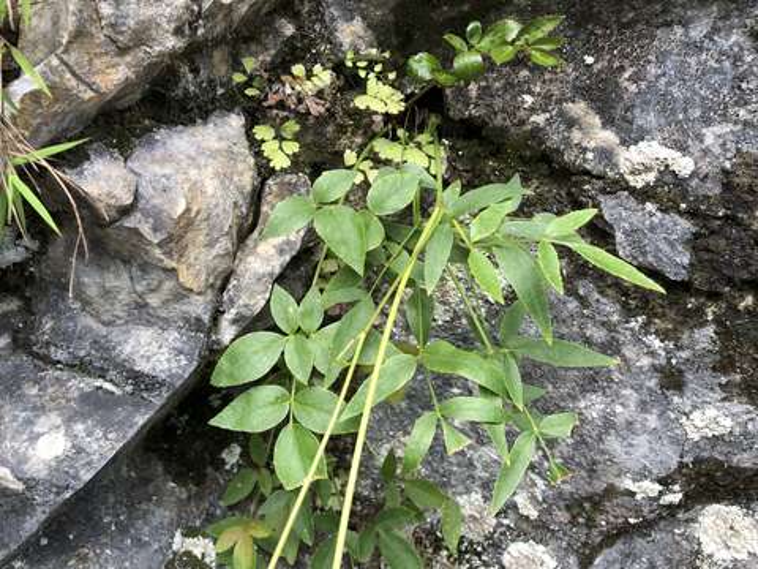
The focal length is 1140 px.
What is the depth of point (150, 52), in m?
0.52
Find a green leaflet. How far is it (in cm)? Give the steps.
Pixel: (559, 353)
Endpoints: (509, 345), (618, 362)
Apparent size = √((618 − 509)² + (362 − 345)²) = 110 px
True size ≈ 4.8 cm
Depth = focal length × true size ÷ apparent size = 1140 × 4.8 ÷ 110 = 49.7 cm
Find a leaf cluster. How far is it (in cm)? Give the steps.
Pixel: (490, 48)
Endpoints: (408, 71), (562, 19)
Apparent size = √((562 − 408)² + (71 − 19)²) = 163 px
True size ≈ 7.9 cm
Depth = focal length × true size ÷ apparent size = 1140 × 7.9 ÷ 163 = 55.3 cm
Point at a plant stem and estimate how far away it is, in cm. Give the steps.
Pixel: (491, 351)
Endpoints: (449, 269), (551, 462)
Apparent size = √((551 − 449)² + (462 − 269)²) = 218 px
True size ≈ 9.9 cm
Depth = focal length × true size ÷ apparent size = 1140 × 9.9 ÷ 218 = 51.8 cm
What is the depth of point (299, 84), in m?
0.58
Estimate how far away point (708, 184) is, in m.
0.54
